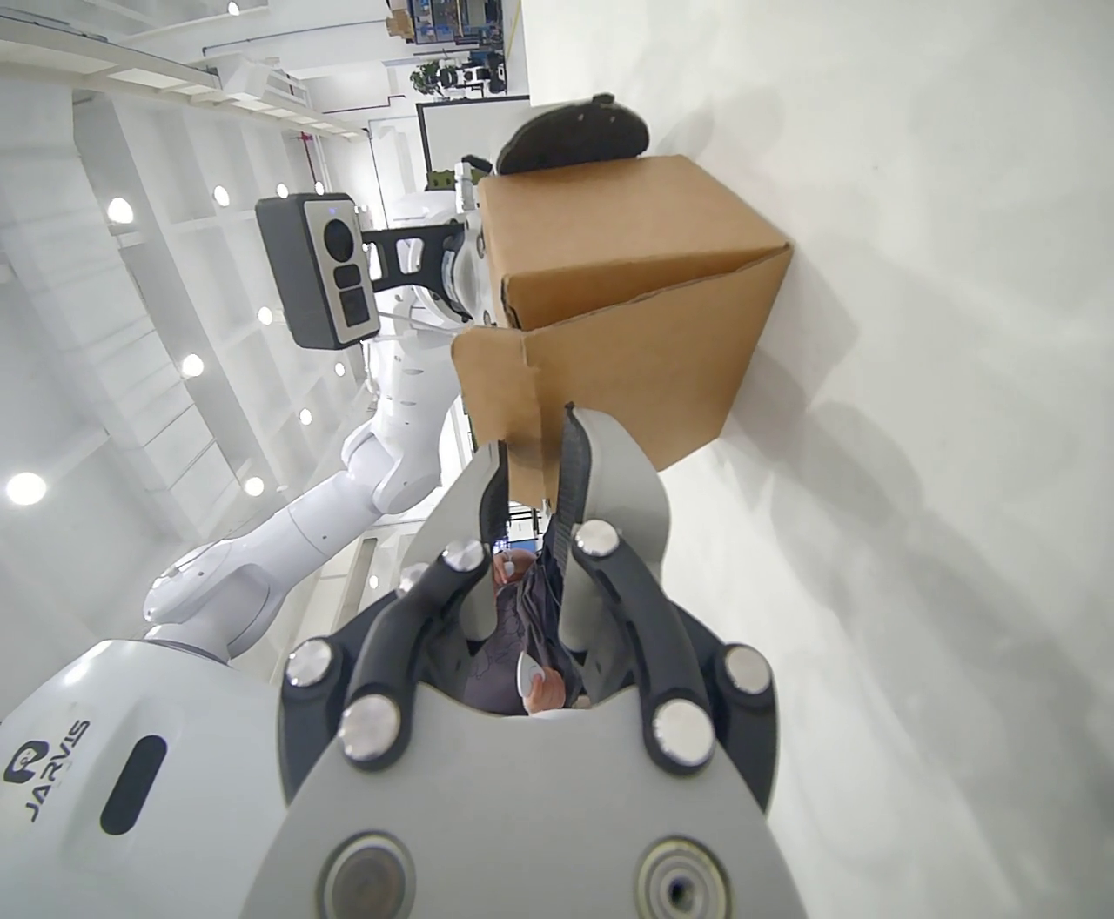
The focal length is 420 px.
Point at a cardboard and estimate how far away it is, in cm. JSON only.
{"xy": [636, 282], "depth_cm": 11.0}
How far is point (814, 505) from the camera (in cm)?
10.9
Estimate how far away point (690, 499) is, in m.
0.20
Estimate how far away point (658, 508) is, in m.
0.09
